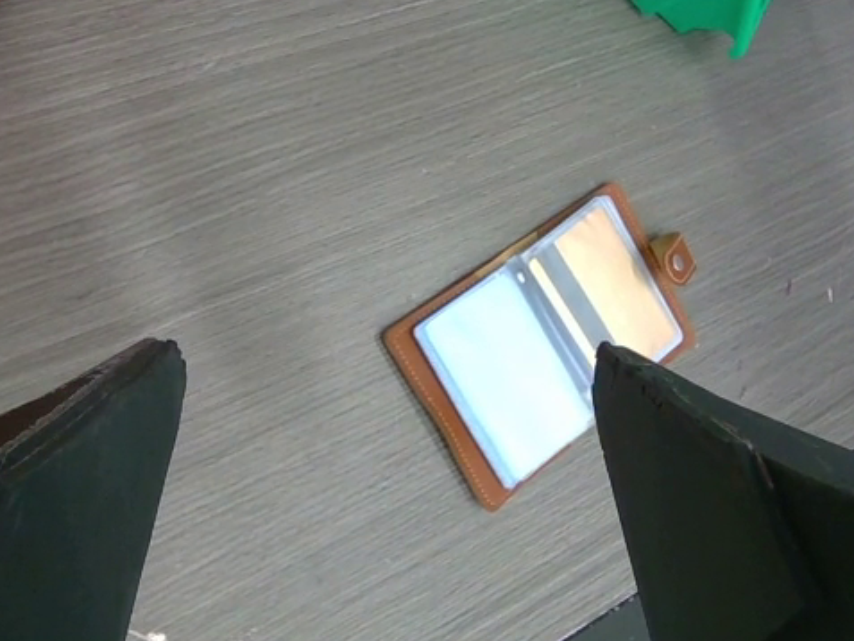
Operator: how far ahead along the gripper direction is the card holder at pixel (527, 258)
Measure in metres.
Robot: 0.148
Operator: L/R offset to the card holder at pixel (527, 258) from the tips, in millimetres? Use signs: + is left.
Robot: -67
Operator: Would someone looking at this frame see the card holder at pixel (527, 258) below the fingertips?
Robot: no
